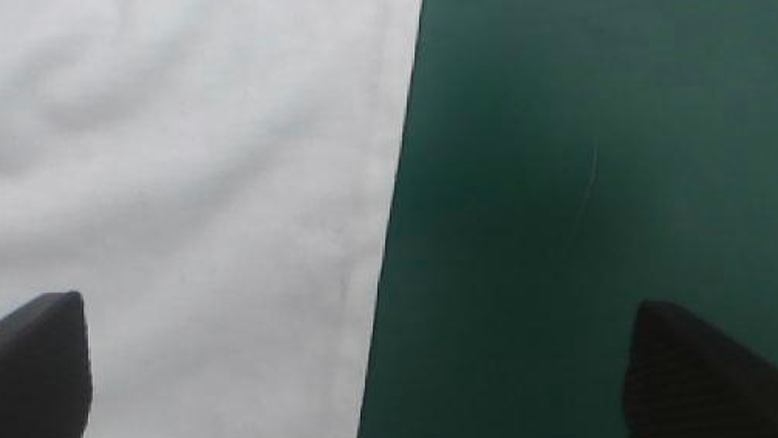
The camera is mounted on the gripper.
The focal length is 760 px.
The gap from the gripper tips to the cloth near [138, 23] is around 0.14 metres.
